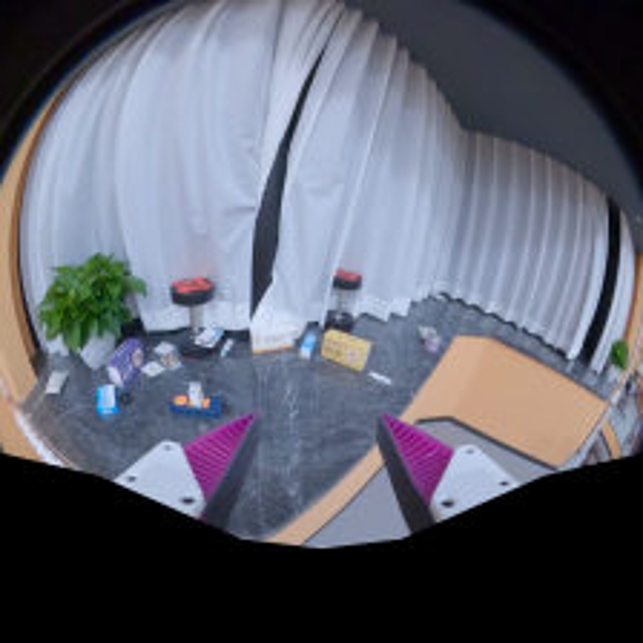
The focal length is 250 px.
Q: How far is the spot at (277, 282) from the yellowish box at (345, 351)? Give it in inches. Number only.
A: 14.5
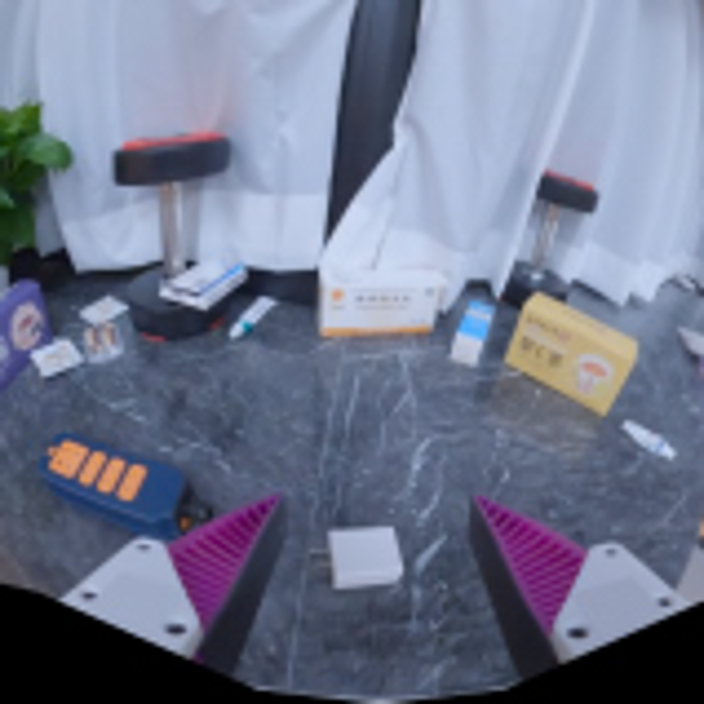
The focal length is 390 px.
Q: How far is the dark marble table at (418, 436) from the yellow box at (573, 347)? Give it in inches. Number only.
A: 9.7
